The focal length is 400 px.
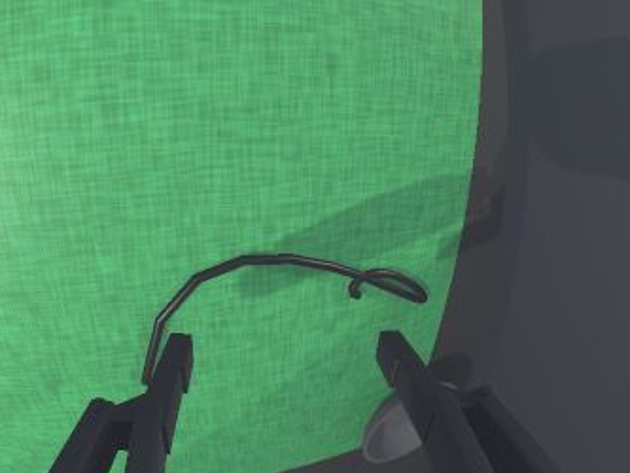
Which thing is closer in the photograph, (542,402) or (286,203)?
(286,203)

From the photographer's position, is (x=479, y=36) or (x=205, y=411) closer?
(x=479, y=36)

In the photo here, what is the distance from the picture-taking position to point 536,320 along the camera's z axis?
2.209ft

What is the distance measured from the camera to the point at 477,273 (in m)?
0.258

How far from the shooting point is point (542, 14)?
466mm

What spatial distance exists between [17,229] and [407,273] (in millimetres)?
200

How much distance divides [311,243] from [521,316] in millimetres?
685

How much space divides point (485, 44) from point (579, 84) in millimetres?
411

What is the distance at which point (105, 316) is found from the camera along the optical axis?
161mm

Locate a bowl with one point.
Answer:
(392, 432)

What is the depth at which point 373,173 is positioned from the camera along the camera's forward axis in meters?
0.189

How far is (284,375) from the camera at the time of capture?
220mm

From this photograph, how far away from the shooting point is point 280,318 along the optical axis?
201mm

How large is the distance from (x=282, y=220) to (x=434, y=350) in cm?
16.6

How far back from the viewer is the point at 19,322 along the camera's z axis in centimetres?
14.4

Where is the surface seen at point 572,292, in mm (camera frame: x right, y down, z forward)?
(440, 103, 580)

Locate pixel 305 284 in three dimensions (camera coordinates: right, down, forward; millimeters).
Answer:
(-4, 24, 198)

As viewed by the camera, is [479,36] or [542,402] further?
[542,402]
